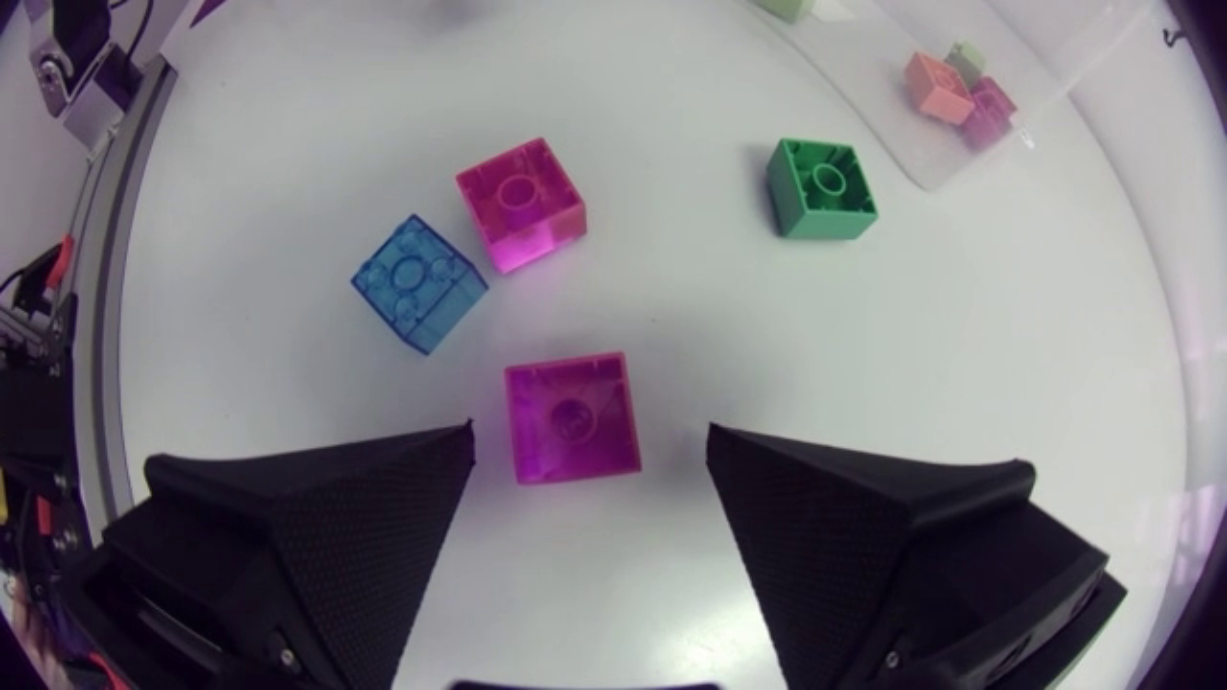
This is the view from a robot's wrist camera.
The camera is 133 millimetres above the table.
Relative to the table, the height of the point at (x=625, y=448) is 20 millimetres.
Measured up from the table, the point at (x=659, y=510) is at 0 millimetres.
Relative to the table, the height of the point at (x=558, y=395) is 18 millimetres.
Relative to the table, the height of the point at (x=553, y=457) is 19 millimetres.
